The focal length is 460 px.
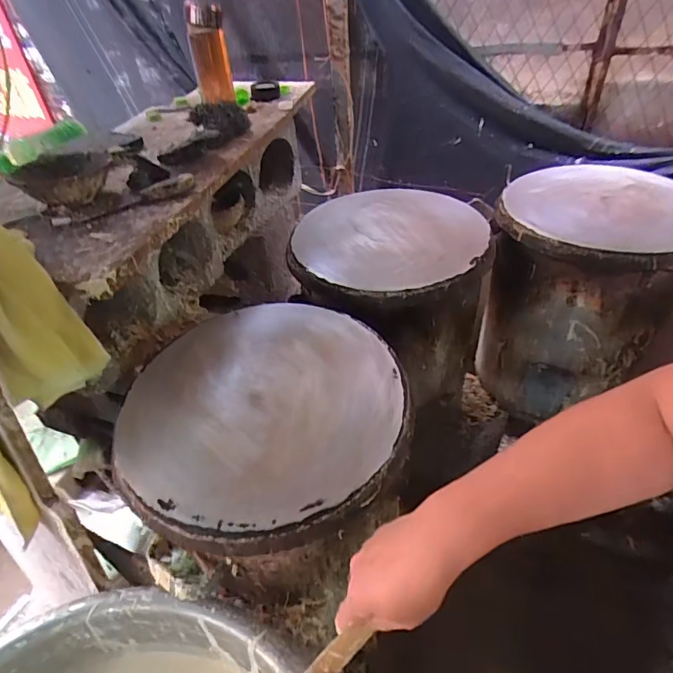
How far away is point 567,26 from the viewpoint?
4.640 feet

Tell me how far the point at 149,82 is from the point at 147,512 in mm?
2016

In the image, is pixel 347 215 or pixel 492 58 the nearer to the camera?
pixel 347 215

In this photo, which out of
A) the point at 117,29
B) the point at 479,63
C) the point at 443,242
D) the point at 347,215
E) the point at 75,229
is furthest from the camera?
the point at 117,29

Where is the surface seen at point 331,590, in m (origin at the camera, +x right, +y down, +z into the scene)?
(-0.008, 0.354, 0.625)

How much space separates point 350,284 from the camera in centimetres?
77.0

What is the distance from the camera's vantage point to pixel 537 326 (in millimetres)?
943

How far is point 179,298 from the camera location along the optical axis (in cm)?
83.7

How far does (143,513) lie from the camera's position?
500mm

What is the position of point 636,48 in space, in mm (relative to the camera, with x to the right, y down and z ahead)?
(892, -857, 1395)

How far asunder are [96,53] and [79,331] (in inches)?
73.89

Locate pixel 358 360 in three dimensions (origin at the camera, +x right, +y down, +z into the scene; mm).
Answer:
(31, 34, 637)

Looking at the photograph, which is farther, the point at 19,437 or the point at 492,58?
the point at 492,58

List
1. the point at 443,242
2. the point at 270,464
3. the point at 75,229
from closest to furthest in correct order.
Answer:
the point at 270,464 < the point at 75,229 < the point at 443,242

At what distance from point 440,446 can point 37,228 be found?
0.926 metres

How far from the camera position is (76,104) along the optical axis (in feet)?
6.932

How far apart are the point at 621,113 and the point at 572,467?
1568 millimetres

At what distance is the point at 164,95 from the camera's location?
1.996 metres

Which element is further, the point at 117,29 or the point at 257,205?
the point at 117,29

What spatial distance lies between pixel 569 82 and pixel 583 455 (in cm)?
161.3

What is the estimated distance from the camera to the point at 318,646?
1.927 ft

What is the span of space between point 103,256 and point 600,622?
4.120 feet

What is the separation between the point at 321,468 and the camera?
1.700 feet
